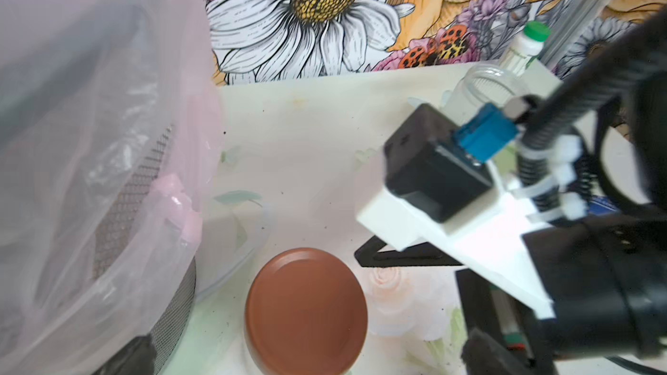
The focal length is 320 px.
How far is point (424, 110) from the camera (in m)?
0.123
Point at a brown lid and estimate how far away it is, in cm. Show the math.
Position in the image: (306, 312)
Opposite edges: (245, 319), (367, 319)
Apparent span = 367 - 245 = 122 px
Actual span ~ 7.9 cm
Depth = focal length * actual span / apparent span = 320 * 7.9 / 122 = 20.7 cm
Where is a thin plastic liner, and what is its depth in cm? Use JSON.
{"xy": [39, 61], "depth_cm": 5.7}
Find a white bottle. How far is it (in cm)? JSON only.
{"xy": [525, 47], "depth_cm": 55.5}
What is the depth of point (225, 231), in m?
0.349
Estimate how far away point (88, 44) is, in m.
0.065
